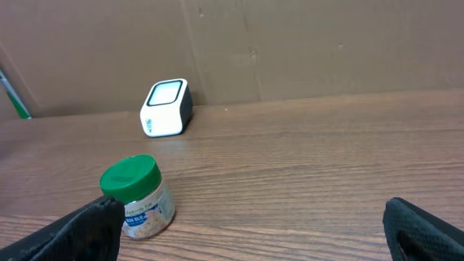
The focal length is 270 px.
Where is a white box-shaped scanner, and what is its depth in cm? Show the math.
Location: (165, 113)
Endpoints: (141, 110), (192, 105)
Size in pixels = sqrt((192 - 141)^2 + (110 - 105)^2) = 51 px
Physical size ≈ 11.2 cm
Distance = focal length * physical size / size in pixels = 270 * 11.2 / 51 = 59.3 cm
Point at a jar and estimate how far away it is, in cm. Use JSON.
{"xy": [131, 180], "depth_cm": 29.9}
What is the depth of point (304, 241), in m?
0.287
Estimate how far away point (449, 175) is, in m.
0.334
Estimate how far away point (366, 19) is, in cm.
52.9
